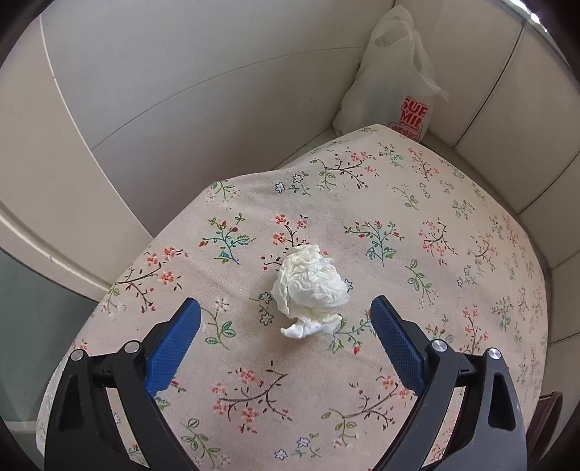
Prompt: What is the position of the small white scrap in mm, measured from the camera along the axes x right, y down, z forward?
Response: (14, 31, 135)

